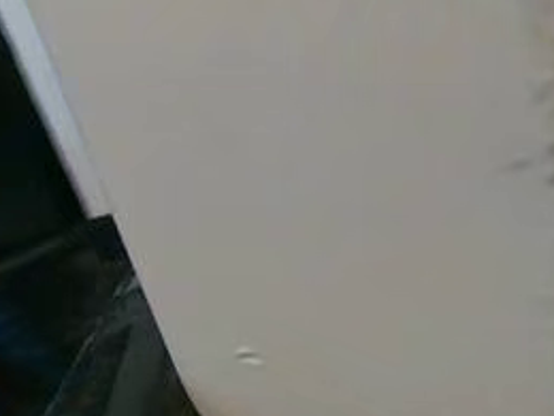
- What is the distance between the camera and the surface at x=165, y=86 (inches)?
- Around 2.3 in.
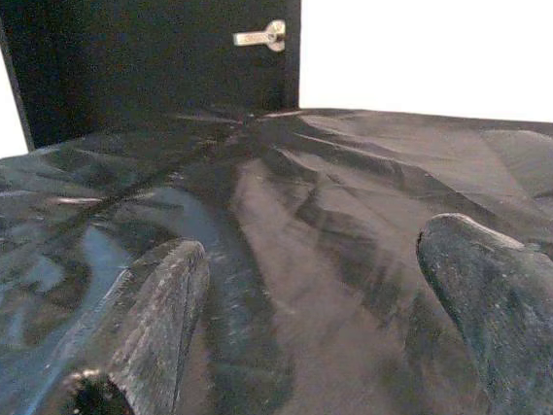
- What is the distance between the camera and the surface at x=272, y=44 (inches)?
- Around 32.8 in.
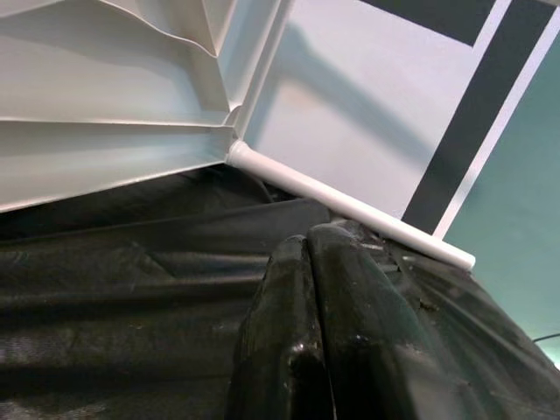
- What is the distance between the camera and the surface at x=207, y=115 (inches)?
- Around 11.9 in.
